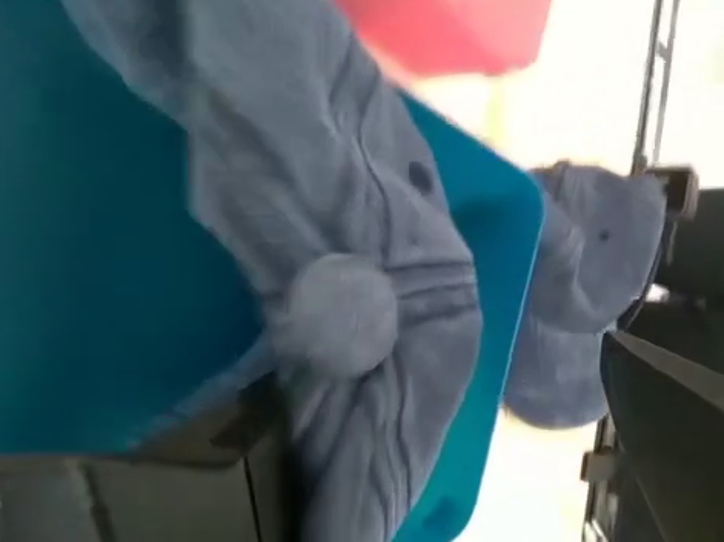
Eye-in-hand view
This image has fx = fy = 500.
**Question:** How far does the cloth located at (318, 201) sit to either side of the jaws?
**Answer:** left: 1.2 inches

